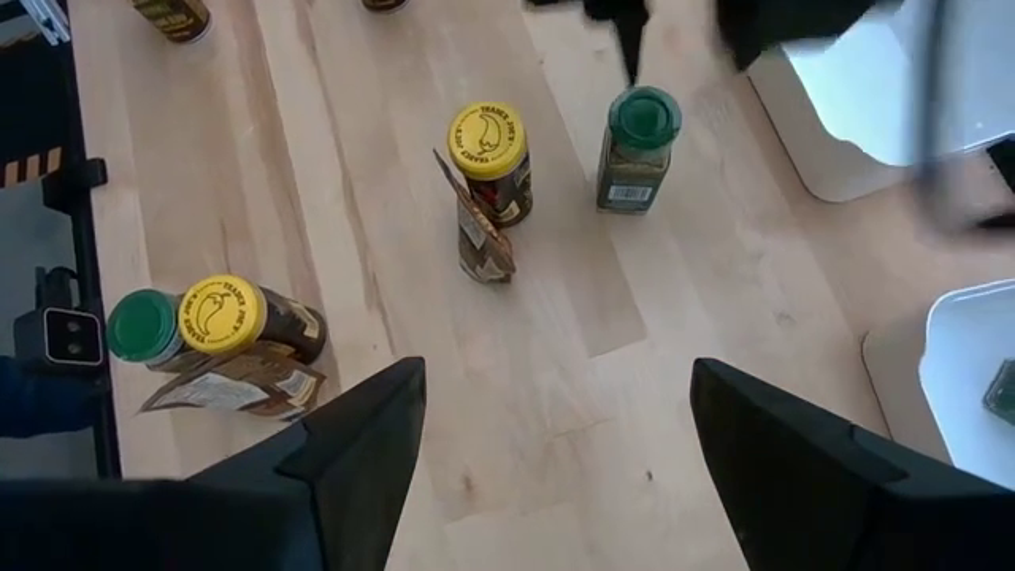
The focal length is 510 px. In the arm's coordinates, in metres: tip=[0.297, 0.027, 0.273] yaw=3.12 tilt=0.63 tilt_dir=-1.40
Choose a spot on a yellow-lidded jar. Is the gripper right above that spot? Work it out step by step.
Yellow-lidded jar: pixel (487, 145)
Going straight down, the gripper lands at: (579, 409)
Gap right in the image: about -0.049 m
Gap up in the image: about 0.155 m
Image right, in the arm's axes = (cos(yaw), sin(yaw)) = (cos(3.12), sin(3.12)) = (-1.000, 0.022)
Image up, in the arm's axes = (-sin(yaw), cos(yaw)) = (-0.022, -1.000)
Move = gap right * image right + gap up * image up = -0.049 * (-1.000, 0.022) + 0.155 * (-0.022, -1.000) = (0.046, -0.156) m
Goal = tip + move = (0.297, 0.027) + (0.046, -0.156) = (0.343, -0.129) m
Length of the move = sqrt(0.046^2 + (-0.156)^2) = 0.163 m
Lined up (within 0.02 m)? 0.163 >= 0.02, so no
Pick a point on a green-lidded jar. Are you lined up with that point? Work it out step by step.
Green-lidded jar: pixel (643, 126)
Going straight down, the gripper lands at: (579, 409)
Gap right in the image: about 0.045 m
Gap up in the image: about 0.163 m
Image right, in the arm's axes = (cos(yaw), sin(yaw)) = (cos(3.12), sin(3.12)) = (-1.000, 0.022)
Image up, in the arm's axes = (-sin(yaw), cos(yaw)) = (-0.022, -1.000)
Move = gap right * image right + gap up * image up = 0.045 * (-1.000, 0.022) + 0.163 * (-0.022, -1.000) = (-0.049, -0.162) m
Goal = tip + move = (0.297, 0.027) + (-0.049, -0.162) = (0.248, -0.135) m
Length of the move = sqrt((-0.049)^2 + (-0.162)^2) = 0.169 m
Lined up (within 0.02 m)? 0.169 >= 0.02, so no
